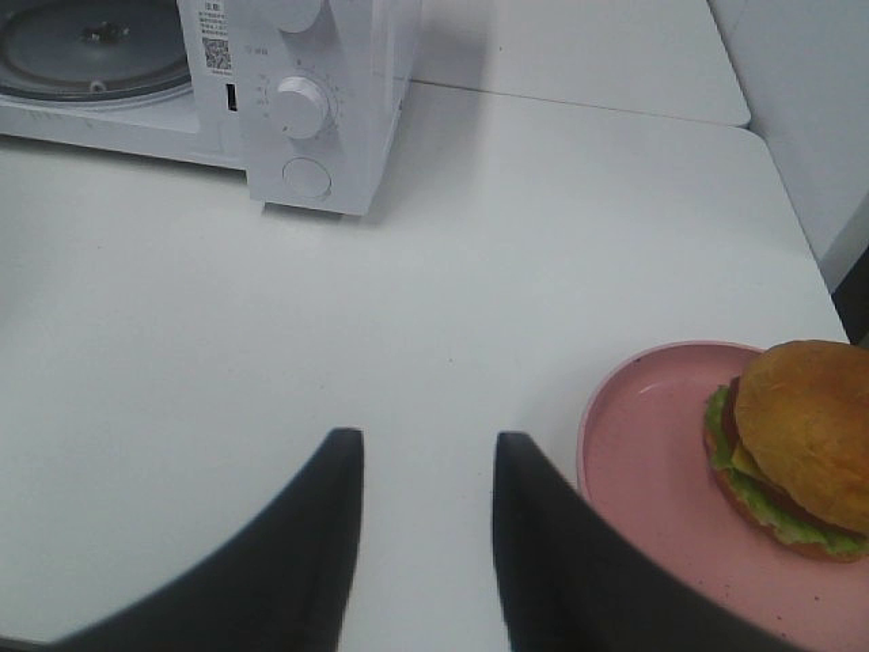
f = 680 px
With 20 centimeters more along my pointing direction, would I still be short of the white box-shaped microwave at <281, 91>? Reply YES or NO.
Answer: YES
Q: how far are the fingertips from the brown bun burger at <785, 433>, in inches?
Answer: roughly 10.6 inches
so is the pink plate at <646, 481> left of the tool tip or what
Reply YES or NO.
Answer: NO
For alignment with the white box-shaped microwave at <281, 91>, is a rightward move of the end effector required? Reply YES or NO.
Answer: NO
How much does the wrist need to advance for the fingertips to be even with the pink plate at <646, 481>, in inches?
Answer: roughly 8.6 inches
